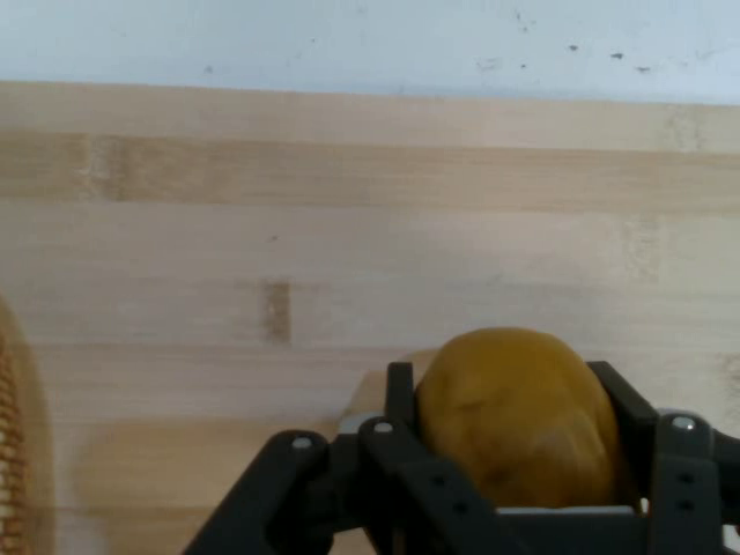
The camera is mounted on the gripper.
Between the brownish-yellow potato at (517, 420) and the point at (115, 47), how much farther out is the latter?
Approximately 12.1 cm
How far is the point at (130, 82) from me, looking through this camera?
Approximately 26.2 cm
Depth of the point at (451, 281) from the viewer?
Approximately 23.0 cm
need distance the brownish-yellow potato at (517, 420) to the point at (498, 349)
Approximately 2.2 cm
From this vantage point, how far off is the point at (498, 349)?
Approximately 16.3 cm
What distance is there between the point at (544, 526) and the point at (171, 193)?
Approximately 16.8 cm
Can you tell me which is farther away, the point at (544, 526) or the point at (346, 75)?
The point at (346, 75)
